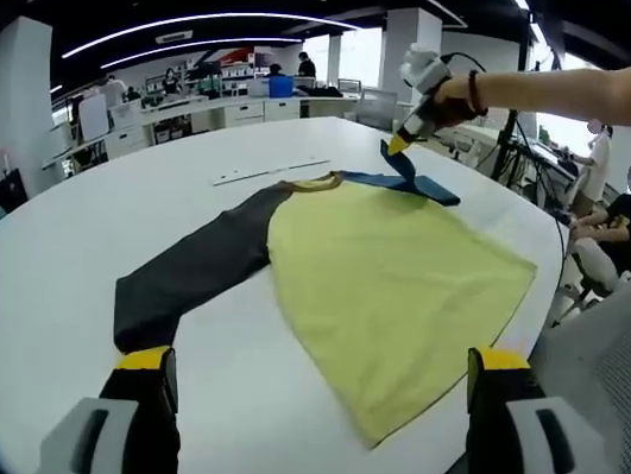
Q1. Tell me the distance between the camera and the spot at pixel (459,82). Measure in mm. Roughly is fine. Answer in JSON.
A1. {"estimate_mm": 256}

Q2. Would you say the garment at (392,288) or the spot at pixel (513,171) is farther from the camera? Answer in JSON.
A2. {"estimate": "spot at pixel (513,171)"}

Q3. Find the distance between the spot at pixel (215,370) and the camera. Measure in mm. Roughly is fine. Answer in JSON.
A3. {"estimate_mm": 182}

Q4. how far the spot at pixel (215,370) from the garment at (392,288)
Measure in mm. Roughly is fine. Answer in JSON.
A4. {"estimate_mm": 202}

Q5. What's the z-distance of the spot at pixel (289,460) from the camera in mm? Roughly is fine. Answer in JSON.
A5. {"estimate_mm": 125}

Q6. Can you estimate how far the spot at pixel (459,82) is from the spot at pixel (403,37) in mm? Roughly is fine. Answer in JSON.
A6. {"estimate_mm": 4618}

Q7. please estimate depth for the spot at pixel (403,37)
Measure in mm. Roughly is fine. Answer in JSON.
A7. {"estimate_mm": 3171}

